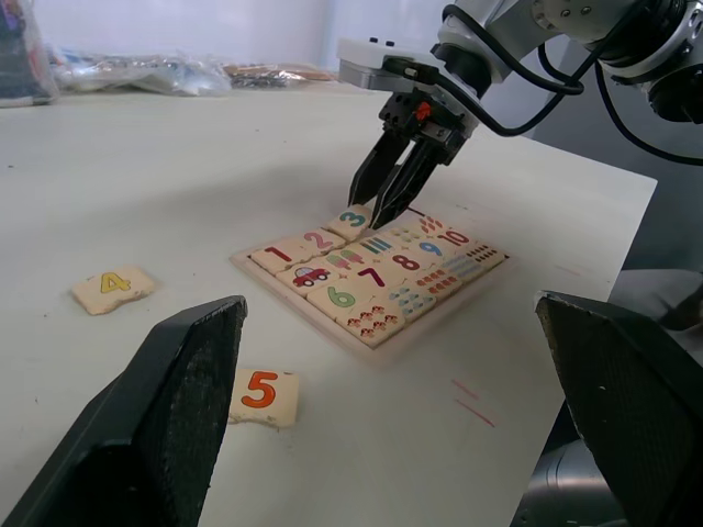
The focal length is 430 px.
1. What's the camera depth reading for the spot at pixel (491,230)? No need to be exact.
41 centimetres.
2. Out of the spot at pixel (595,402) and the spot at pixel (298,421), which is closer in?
The spot at pixel (595,402).
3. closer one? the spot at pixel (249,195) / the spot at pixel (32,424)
The spot at pixel (32,424).
